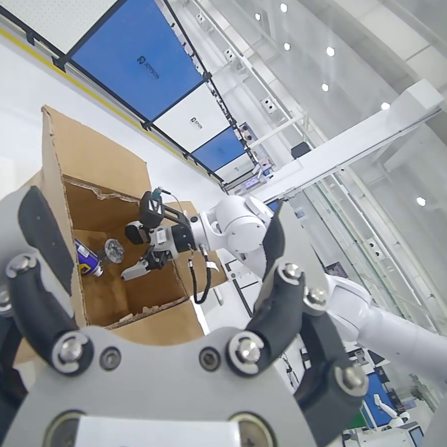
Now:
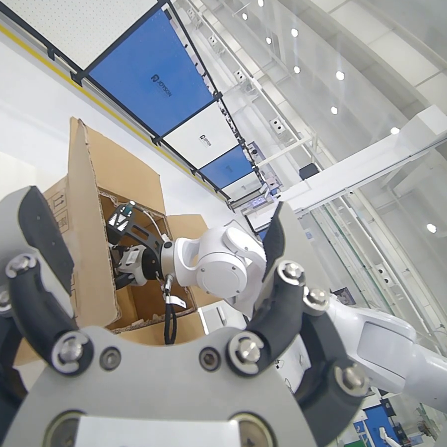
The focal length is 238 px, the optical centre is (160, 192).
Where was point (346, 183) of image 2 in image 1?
[337, 160]
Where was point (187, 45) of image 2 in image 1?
[173, 24]
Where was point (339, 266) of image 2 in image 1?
[331, 242]
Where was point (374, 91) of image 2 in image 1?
[364, 66]
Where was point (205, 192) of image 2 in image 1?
[198, 176]
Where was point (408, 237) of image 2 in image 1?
[398, 211]
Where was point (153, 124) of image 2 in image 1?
[142, 109]
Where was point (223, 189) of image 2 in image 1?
[217, 171]
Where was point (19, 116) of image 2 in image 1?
[0, 107]
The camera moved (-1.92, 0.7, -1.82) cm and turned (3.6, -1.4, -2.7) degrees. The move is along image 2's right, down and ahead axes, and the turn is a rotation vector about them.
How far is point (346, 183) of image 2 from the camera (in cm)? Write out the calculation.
Same point in image 1: (337, 160)
Lens distortion: too large to triangulate
Estimated depth ≈ 439.1 cm
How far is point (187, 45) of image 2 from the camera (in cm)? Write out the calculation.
Same point in image 1: (173, 24)
Lens distortion: too large to triangulate
Estimated depth ≈ 237.6 cm
